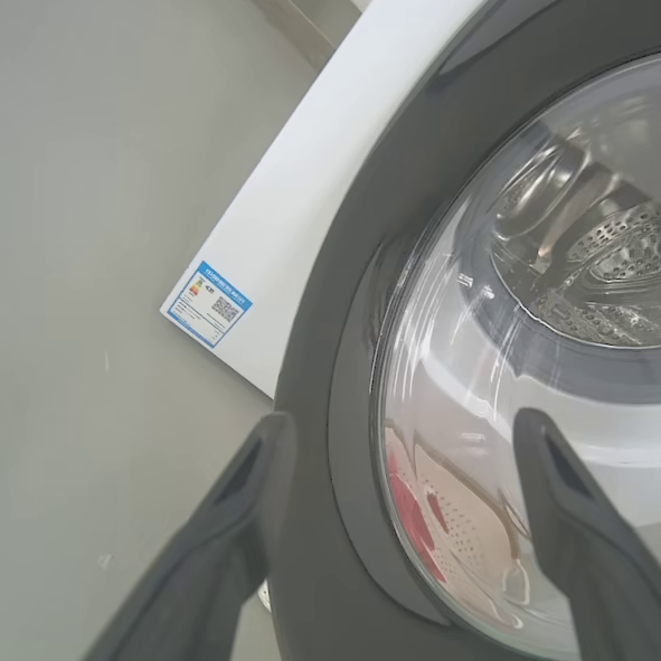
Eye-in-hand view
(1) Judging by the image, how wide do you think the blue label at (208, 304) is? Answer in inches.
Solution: 2.7 inches
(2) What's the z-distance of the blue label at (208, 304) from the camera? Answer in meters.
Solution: 0.614 meters
